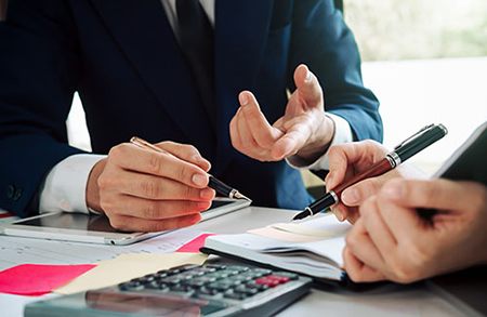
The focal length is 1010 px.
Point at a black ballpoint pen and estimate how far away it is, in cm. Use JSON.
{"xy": [380, 167], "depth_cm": 80.5}
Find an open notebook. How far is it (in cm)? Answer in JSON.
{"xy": [290, 247], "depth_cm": 71.0}
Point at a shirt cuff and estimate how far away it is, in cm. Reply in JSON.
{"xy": [68, 184], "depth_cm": 93.5}
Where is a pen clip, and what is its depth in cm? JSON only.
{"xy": [415, 135], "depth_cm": 82.8}
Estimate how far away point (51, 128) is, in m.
1.066
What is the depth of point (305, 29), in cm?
116.8
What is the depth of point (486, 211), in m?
0.610
